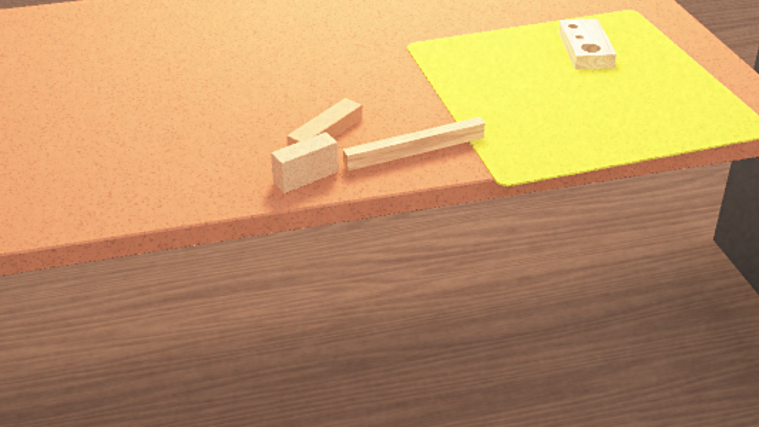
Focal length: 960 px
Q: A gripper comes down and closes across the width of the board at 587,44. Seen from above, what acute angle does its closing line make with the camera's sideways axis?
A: 3 deg
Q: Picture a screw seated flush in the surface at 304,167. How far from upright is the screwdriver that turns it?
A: 90 deg
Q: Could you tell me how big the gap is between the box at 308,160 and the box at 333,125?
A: 2.0 cm
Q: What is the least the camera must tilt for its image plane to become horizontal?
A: 52 deg
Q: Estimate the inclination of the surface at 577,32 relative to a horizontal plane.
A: 2 deg
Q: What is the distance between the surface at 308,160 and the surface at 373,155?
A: 7.5 cm
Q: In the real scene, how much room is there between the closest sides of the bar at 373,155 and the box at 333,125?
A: 4.4 cm
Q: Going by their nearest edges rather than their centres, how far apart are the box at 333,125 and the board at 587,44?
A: 28.2 cm
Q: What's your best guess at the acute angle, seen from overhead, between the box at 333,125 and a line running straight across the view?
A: 51 deg
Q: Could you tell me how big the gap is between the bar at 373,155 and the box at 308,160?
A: 0.8 cm
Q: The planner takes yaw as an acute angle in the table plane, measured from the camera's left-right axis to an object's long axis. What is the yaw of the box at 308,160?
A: 34 deg
